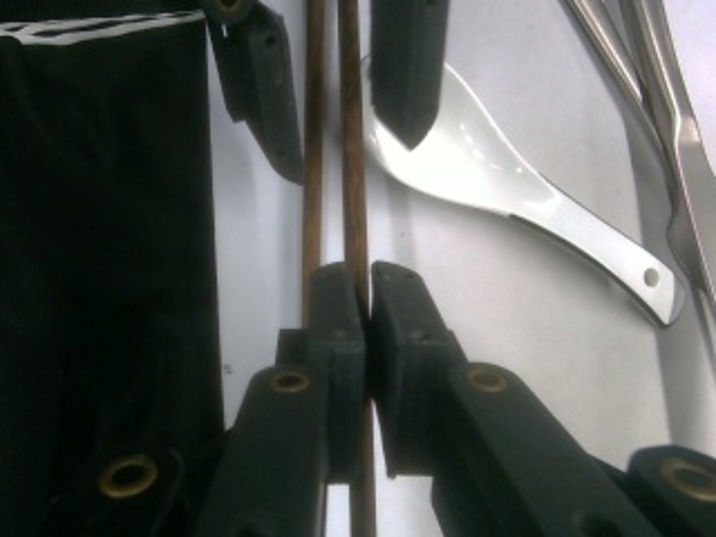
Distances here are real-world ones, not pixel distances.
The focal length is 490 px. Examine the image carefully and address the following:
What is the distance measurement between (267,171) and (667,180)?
14.3cm

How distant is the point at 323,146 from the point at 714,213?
0.130 meters

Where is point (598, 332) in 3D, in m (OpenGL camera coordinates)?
(0.081, -0.022, -0.172)

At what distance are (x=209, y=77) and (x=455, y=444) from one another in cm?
15.3

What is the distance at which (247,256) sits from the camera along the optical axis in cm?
16.0

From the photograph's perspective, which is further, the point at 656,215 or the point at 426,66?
the point at 656,215

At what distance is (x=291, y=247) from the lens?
162 millimetres

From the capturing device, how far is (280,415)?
6.1 cm

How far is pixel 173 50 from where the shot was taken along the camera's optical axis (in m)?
0.222

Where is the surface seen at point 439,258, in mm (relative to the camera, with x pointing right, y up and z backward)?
(27, 3, -168)

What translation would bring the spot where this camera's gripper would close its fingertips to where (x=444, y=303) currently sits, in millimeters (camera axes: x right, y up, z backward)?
(29, -5, -53)

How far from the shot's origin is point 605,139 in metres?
0.185

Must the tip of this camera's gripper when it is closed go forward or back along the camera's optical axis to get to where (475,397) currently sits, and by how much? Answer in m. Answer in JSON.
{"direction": "back", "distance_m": 0.047}

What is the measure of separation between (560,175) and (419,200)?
53mm

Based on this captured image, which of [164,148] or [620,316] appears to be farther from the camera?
[164,148]

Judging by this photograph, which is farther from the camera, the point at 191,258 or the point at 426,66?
the point at 191,258

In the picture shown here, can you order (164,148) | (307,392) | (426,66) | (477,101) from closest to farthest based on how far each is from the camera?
(307,392)
(426,66)
(477,101)
(164,148)

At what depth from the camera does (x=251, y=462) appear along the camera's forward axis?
0.053 meters

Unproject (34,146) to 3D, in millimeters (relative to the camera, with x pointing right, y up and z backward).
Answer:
(-137, 52, -194)

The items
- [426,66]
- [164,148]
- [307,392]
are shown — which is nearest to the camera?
[307,392]

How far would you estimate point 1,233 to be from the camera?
0.566 feet

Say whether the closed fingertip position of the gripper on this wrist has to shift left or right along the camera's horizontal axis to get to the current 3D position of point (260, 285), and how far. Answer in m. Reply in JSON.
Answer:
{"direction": "left", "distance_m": 0.032}

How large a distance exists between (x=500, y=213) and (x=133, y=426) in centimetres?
16.4

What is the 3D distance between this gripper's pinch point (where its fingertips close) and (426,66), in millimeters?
58

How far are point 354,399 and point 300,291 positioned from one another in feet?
0.288

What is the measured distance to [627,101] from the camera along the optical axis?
0.187 metres

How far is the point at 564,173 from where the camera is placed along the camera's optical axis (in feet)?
0.592
